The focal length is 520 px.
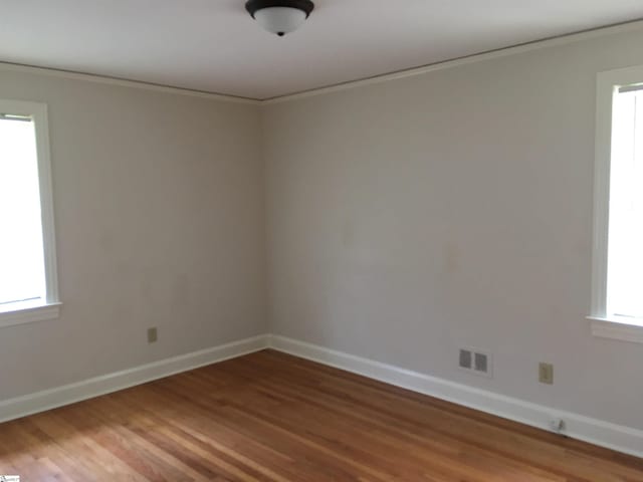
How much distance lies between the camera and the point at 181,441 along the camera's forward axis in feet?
10.1

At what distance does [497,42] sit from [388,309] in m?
1.98

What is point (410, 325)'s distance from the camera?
12.5 ft

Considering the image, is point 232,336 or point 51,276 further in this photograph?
point 232,336

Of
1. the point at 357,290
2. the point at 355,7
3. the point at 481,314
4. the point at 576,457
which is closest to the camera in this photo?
the point at 355,7

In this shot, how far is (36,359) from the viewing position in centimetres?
349

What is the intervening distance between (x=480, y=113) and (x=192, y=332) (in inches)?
112

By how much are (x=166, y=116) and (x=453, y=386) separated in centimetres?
296

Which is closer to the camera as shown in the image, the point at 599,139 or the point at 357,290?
the point at 599,139

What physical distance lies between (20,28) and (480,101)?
263 cm

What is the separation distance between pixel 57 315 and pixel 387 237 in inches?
94.5

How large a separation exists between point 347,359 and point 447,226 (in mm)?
1443

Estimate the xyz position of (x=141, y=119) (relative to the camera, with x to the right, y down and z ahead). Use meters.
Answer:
(-1.38, -0.92, 3.94)

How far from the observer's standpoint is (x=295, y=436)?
122 inches

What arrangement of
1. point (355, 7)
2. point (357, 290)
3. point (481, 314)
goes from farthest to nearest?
point (357, 290), point (481, 314), point (355, 7)

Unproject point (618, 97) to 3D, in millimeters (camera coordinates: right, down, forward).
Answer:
(1615, -779, 2812)

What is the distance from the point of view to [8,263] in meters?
3.40

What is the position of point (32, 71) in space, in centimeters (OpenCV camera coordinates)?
(-189, -111, 338)

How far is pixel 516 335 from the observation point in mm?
3246

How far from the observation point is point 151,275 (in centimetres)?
408

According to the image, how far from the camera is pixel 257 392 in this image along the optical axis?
12.5 ft

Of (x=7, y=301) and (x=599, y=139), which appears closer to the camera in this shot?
(x=599, y=139)

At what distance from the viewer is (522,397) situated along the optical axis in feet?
10.6
